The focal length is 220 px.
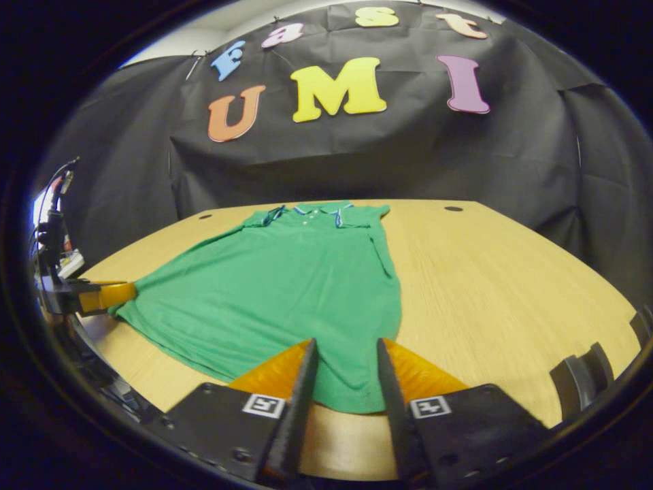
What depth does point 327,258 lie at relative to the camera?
12.99 inches

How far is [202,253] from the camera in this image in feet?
1.29

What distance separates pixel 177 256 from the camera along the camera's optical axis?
0.38 meters

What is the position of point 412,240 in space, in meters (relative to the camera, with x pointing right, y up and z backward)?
(0.151, 0.009, -0.362)

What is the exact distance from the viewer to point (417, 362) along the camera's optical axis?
10.1cm

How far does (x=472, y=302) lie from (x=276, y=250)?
12.48 inches

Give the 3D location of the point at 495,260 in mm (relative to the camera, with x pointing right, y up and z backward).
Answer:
(255, -25, -258)

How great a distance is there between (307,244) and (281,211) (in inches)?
10.79

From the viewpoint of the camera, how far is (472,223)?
0.42 meters

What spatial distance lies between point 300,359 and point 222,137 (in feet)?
3.38

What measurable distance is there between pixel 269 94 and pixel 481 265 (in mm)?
989

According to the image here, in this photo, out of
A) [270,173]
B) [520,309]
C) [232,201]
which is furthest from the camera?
[232,201]

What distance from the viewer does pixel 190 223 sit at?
0.70m

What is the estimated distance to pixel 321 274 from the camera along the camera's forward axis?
0.29 meters

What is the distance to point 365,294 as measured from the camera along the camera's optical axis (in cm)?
23.2

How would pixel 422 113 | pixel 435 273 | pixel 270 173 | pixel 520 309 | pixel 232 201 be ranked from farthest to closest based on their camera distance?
pixel 232 201 > pixel 270 173 > pixel 422 113 > pixel 435 273 > pixel 520 309

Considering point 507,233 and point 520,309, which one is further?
point 507,233

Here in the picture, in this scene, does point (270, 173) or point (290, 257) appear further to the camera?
point (270, 173)

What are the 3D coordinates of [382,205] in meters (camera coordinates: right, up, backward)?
(0.158, 0.127, -0.596)

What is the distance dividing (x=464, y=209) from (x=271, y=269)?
1.837ft

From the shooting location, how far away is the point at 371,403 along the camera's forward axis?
104 mm

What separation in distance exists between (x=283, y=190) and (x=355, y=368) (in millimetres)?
803

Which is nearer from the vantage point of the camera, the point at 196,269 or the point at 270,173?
the point at 196,269
